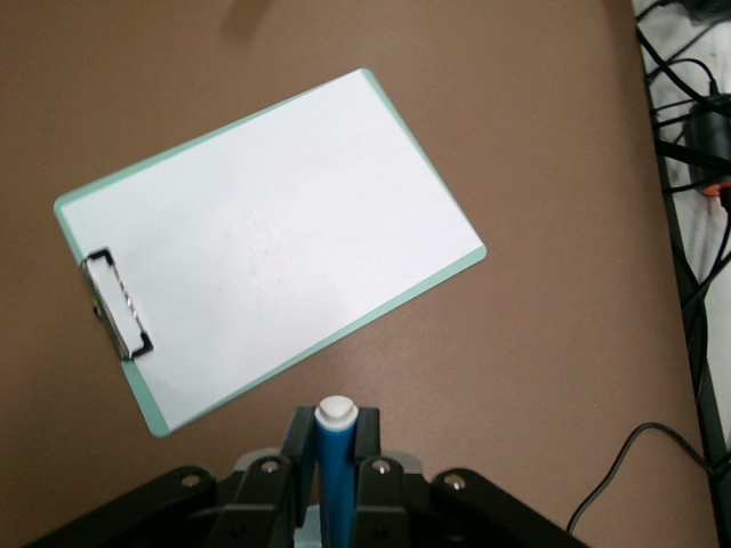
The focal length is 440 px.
For the slim blue marker at pixel (x=336, y=474) versus the point at (x=425, y=435), closer to the camera is the slim blue marker at pixel (x=336, y=474).
The point at (x=545, y=421) has a depth from the camera of 35.6 centimetres.
The nearer to the camera, of the point at (x=424, y=192) and the point at (x=430, y=520), is the point at (x=430, y=520).
Relative to the camera, the point at (x=498, y=112) sits at a depth of 43.2 centimetres.
